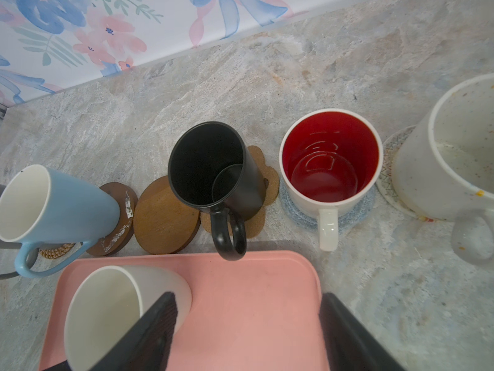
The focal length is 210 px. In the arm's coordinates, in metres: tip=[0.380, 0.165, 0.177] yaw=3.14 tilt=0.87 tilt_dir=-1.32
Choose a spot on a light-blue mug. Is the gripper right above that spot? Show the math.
Light-blue mug: at (52, 207)
Spot straight below the gripper: (285, 282)
Gap right in the picture ≈ -0.234 m
Gap up in the picture ≈ 0.075 m
Picture right, in the arm's axes = (cos(yaw), sin(yaw)) = (cos(3.14), sin(3.14)) = (-1.000, 0.002)
Picture up, in the arm's axes = (-sin(yaw), cos(yaw)) = (-0.002, -1.000)
Move = gap right · picture right + gap up · picture up = -0.234 · (-1.000, 0.002) + 0.075 · (-0.002, -1.000) = (0.234, -0.075) m
Target = tip + move = (0.380, 0.165) + (0.234, -0.075) = (0.614, 0.090) m
Distance to move = √(0.234² + (-0.075)²) = 0.246 m
Lined up (within 0.02 m)? 0.246 ≥ 0.02, so no
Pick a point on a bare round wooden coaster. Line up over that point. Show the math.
Bare round wooden coaster: at (165, 220)
Spot straight below the gripper: (285, 282)
Gap right in the picture ≈ -0.162 m
Gap up in the picture ≈ 0.075 m
Picture right, in the arm's axes = (cos(yaw), sin(yaw)) = (cos(3.14), sin(3.14)) = (-1.000, 0.002)
Picture up, in the arm's axes = (-sin(yaw), cos(yaw)) = (-0.002, -1.000)
Move = gap right · picture right + gap up · picture up = -0.162 · (-1.000, 0.002) + 0.075 · (-0.002, -1.000) = (0.162, -0.075) m
Target = tip + move = (0.380, 0.165) + (0.162, -0.075) = (0.542, 0.090) m
Distance to move = √(0.162² + (-0.075)²) = 0.179 m
Lined up to begin with (within 0.02 m)? 0.179 ≥ 0.02, so no
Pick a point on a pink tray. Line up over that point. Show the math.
Pink tray: at (252, 326)
Spot straight below the gripper: (285, 282)
Gap right in the picture ≈ -0.040 m
Gap up in the picture ≈ -0.043 m
Picture right, in the arm's axes = (cos(yaw), sin(yaw)) = (cos(3.14), sin(3.14)) = (-1.000, 0.002)
Picture up, in the arm's axes = (-sin(yaw), cos(yaw)) = (-0.002, -1.000)
Move = gap right · picture right + gap up · picture up = -0.040 · (-1.000, 0.002) + (-0.043) · (-0.002, -1.000) = (0.040, 0.043) m
Target = tip + move = (0.380, 0.165) + (0.040, 0.043) = (0.420, 0.208) m
Distance to move = √(0.040² + 0.043²) = 0.059 m
Lined up to begin with (within 0.02 m)? 0.059 ≥ 0.02, so no
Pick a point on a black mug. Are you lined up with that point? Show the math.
Black mug: at (217, 182)
Spot straight below the gripper: (285, 282)
Gap right in the picture ≈ -0.083 m
Gap up in the picture ≈ 0.119 m
Picture right, in the arm's axes = (cos(yaw), sin(yaw)) = (cos(3.14), sin(3.14)) = (-1.000, 0.002)
Picture up, in the arm's axes = (-sin(yaw), cos(yaw)) = (-0.002, -1.000)
Move = gap right · picture right + gap up · picture up = -0.083 · (-1.000, 0.002) + 0.119 · (-0.002, -1.000) = (0.083, -0.119) m
Target = tip + move = (0.380, 0.165) + (0.083, -0.119) = (0.463, 0.046) m
Distance to move = √(0.083² + (-0.119)²) = 0.145 m
Lined up (within 0.02 m)? 0.145 ≥ 0.02, so no
